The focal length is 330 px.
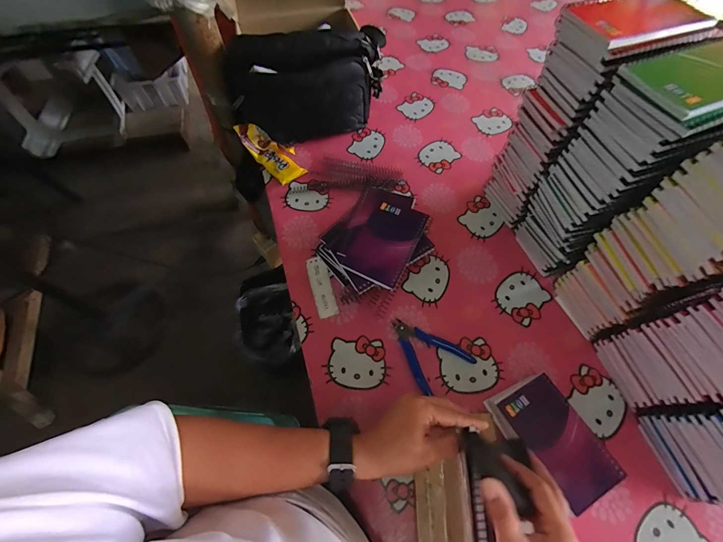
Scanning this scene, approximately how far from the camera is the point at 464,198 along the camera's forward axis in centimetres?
60.1

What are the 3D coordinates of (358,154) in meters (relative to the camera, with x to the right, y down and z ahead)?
(-0.005, -0.232, 0.656)

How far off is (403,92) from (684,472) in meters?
0.785

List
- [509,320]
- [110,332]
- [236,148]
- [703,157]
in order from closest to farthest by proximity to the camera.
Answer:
[703,157] < [509,320] < [236,148] < [110,332]

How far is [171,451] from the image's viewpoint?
27.1 centimetres

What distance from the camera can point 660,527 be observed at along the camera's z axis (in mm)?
370

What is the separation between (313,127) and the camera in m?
0.640

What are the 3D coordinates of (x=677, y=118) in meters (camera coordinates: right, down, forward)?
(0.274, -0.132, 0.285)

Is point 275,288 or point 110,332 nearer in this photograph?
point 275,288

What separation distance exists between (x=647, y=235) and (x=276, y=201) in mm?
533

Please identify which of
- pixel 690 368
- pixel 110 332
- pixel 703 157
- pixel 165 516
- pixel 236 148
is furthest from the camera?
pixel 110 332

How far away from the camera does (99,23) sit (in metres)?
1.360

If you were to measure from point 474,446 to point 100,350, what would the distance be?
1410 millimetres

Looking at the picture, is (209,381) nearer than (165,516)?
No

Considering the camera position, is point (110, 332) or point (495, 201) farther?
point (110, 332)

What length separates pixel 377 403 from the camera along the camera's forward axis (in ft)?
1.443

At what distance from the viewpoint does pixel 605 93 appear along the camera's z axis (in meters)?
0.339

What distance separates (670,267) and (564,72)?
0.830ft

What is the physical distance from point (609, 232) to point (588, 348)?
0.567ft

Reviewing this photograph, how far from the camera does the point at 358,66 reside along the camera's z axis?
57.8 cm

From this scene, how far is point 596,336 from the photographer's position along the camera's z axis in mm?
458

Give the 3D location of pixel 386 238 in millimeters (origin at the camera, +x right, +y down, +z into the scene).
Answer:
(35, -47, 467)

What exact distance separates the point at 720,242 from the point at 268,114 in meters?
0.631
